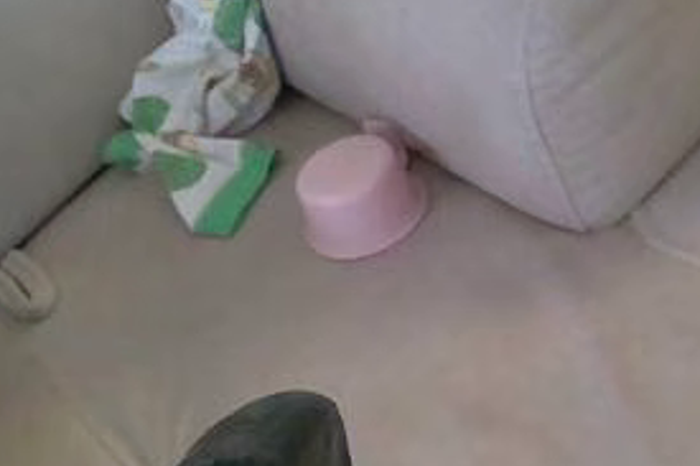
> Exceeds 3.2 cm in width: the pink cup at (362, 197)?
yes
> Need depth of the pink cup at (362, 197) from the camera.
60 cm
